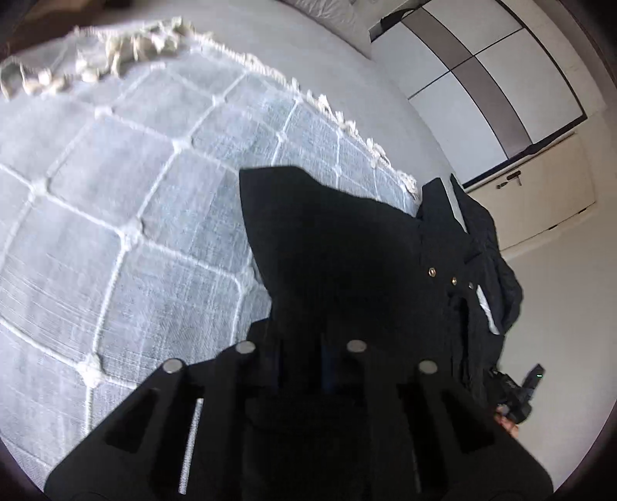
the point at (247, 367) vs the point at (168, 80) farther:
the point at (168, 80)
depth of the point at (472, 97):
50.7 inches
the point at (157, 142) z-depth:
4.4 inches
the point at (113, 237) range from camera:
3.3 inches
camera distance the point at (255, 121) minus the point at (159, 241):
2.7 inches
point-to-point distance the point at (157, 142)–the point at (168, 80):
2.7 inches
